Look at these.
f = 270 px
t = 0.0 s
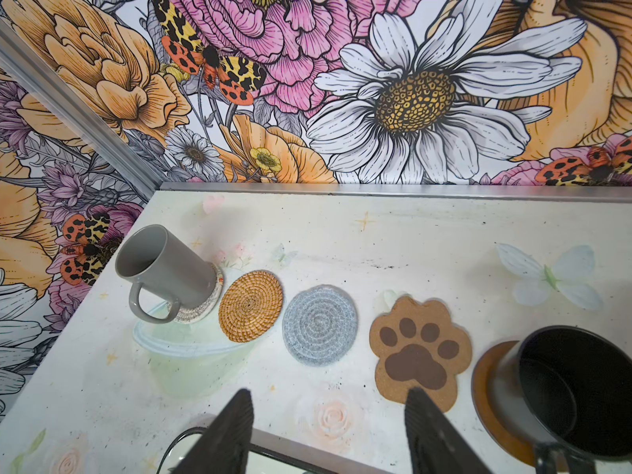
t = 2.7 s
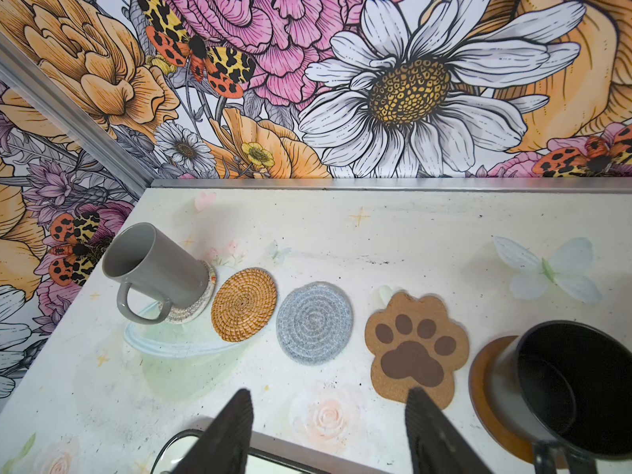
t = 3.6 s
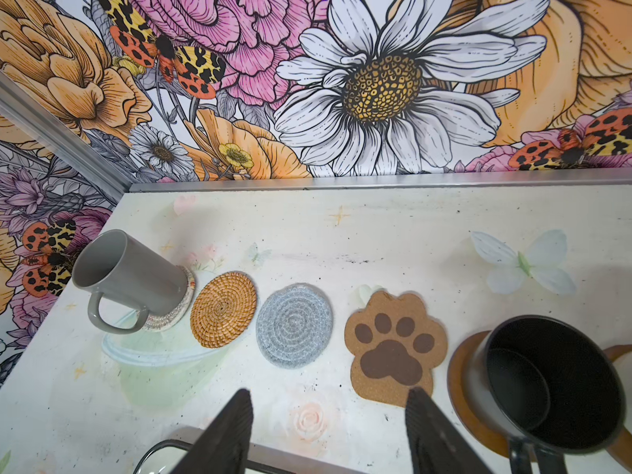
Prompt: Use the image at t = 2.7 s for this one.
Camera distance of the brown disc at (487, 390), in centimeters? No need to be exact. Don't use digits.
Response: Twenty-five centimetres.

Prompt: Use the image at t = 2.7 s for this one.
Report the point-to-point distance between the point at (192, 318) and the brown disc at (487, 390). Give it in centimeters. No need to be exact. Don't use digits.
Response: Forty centimetres.

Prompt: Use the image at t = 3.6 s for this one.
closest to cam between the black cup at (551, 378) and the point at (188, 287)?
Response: The black cup at (551, 378).

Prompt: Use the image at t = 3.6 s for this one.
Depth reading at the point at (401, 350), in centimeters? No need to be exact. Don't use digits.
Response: Thirty centimetres.

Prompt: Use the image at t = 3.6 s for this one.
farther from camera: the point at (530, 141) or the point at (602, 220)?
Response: The point at (530, 141).

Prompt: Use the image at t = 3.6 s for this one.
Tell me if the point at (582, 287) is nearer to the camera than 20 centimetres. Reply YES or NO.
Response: NO.

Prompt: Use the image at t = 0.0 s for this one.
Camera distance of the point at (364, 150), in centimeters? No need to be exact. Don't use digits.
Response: Forty-five centimetres.

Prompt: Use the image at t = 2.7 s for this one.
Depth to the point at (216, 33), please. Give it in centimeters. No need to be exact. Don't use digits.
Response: Thirty-six centimetres.

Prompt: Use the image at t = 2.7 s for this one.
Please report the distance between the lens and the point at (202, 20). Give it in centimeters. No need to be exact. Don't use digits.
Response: Thirty-six centimetres.

